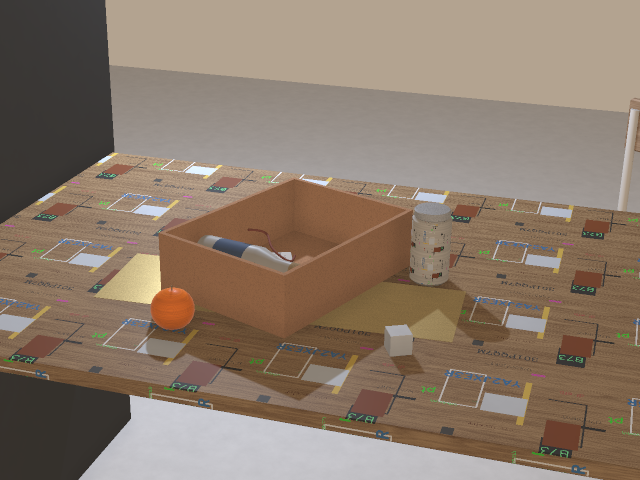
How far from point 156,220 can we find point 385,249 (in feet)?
1.879

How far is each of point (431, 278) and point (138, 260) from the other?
58.9 cm

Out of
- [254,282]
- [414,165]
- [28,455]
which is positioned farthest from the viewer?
[414,165]

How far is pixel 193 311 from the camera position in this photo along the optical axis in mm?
1872

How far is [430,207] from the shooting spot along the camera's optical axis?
2.039 meters

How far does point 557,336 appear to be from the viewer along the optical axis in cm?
188.0

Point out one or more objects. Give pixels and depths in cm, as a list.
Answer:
- jar [430, 244]: 202.1 cm

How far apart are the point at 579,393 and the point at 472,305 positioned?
337 millimetres

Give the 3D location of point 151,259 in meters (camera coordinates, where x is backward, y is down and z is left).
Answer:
(-2.158, 0.039, 0.340)

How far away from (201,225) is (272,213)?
0.217 metres

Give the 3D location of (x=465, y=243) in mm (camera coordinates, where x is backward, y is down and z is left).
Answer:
(-2262, 7, -308)

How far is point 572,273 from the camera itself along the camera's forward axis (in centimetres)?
212.9

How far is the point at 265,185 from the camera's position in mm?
2573

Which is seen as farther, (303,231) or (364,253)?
(303,231)

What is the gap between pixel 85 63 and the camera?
2.591 m

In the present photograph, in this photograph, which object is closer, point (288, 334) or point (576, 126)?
point (288, 334)

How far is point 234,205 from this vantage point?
6.959 ft

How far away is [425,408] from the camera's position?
65.12 inches
